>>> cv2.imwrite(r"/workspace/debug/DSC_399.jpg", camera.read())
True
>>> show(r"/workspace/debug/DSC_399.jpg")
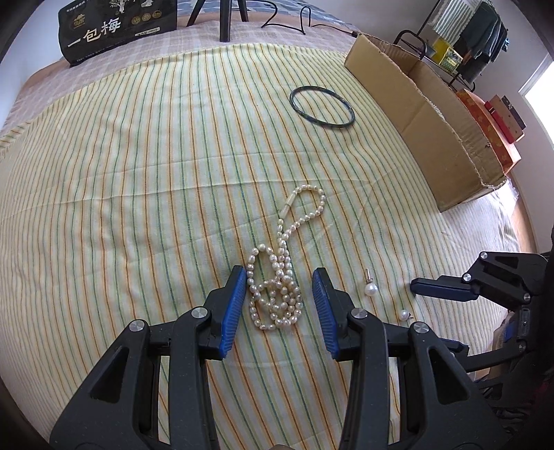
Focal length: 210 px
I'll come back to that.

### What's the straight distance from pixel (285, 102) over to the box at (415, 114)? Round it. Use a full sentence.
As the crow flies, pixel (285, 102) to the box at (415, 114) is 14 centimetres.

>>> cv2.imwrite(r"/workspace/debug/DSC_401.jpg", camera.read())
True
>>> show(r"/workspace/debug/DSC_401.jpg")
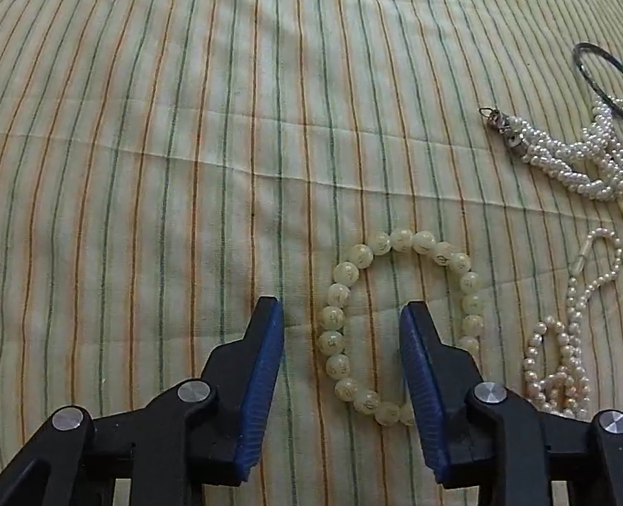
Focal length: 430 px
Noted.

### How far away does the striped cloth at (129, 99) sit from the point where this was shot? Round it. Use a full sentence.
In this image, the depth of the striped cloth at (129, 99) is roughly 13 centimetres.

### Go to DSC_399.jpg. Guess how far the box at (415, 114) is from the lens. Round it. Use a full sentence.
The box at (415, 114) sits 17 centimetres from the camera.

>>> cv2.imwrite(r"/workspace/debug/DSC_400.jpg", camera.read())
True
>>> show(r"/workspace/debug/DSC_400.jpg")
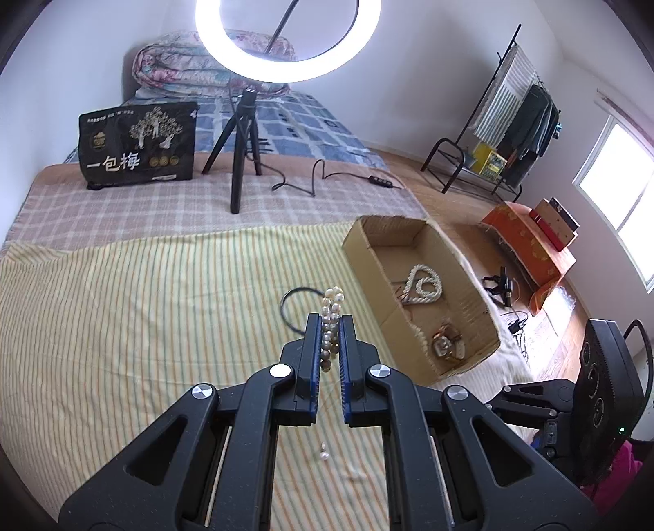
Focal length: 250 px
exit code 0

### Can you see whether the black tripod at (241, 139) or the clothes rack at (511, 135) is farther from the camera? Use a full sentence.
Of the black tripod at (241, 139) and the clothes rack at (511, 135), the more remote from the camera is the clothes rack.

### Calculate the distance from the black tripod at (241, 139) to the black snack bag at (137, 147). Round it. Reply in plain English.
Straight-line distance, the black tripod at (241, 139) to the black snack bag at (137, 147): 20 centimetres.

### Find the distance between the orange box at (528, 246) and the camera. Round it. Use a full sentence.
The camera sees the orange box at (528, 246) at a depth of 127 centimetres.

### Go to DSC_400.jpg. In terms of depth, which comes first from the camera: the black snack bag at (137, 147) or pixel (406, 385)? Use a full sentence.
Between the black snack bag at (137, 147) and pixel (406, 385), the one closer to the camera is pixel (406, 385).

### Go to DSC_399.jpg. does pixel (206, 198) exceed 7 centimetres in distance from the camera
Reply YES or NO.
YES

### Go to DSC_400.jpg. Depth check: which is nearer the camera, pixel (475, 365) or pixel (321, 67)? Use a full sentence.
Between pixel (475, 365) and pixel (321, 67), the one more in the foreground is pixel (475, 365).

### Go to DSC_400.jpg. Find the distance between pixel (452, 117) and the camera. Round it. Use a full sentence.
Seen from the camera, pixel (452, 117) lies at a depth of 183 centimetres.

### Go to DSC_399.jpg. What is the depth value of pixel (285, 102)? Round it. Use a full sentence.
The camera sees pixel (285, 102) at a depth of 18 centimetres.

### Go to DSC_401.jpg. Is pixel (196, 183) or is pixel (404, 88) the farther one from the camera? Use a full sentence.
Checking pixel (196, 183) against pixel (404, 88), the farther from the camera turns out to be pixel (404, 88).

